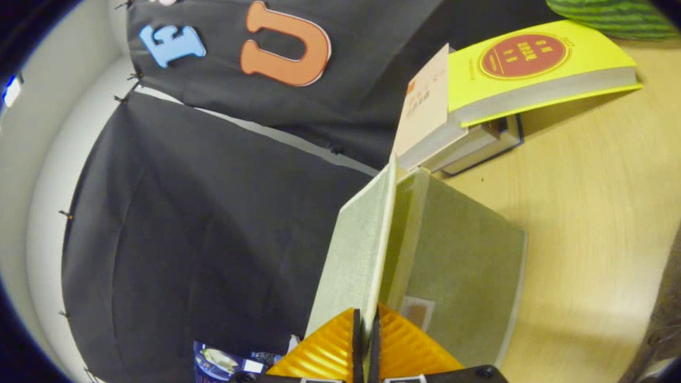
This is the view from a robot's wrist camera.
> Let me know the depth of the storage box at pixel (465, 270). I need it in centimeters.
18.9 cm
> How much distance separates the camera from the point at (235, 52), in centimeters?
72.9 cm
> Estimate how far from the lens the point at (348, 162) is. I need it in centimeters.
102.6 cm
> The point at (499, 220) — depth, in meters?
0.223 m
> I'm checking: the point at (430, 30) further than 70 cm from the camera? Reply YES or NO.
NO
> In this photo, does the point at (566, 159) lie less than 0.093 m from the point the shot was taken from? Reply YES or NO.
NO
